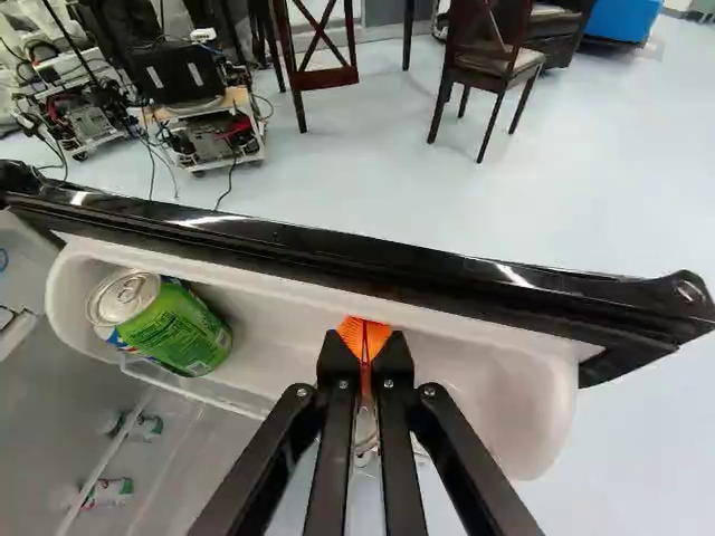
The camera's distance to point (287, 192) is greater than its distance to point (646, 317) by 134 cm.
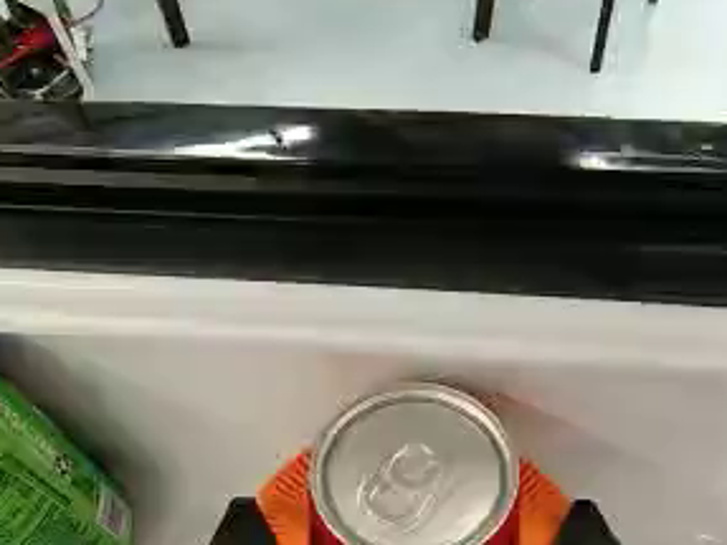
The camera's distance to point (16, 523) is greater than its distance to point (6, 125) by 3 cm.
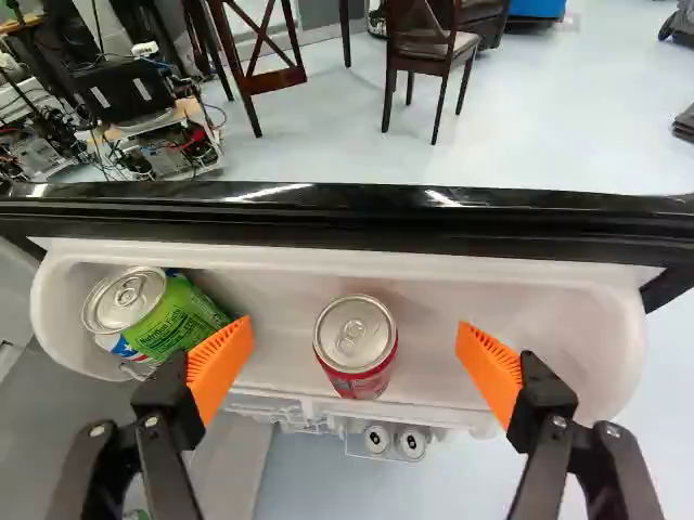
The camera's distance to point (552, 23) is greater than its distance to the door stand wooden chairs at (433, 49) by 156 cm.
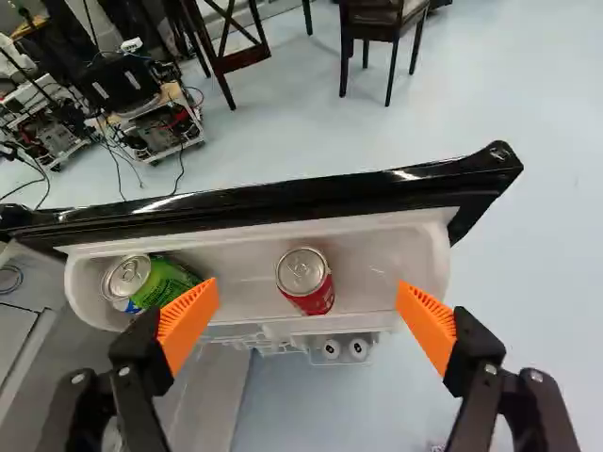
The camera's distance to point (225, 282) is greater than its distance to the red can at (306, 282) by 10 cm.
